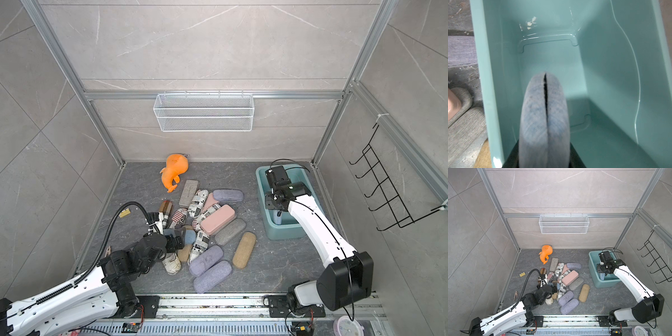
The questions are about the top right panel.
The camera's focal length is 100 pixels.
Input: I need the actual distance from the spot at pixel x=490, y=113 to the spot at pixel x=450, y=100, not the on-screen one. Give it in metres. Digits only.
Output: 0.169
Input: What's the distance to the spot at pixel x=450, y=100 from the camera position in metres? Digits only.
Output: 0.165
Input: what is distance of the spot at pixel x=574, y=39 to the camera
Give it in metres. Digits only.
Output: 0.297
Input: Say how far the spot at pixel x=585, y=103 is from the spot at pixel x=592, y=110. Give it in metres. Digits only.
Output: 0.024
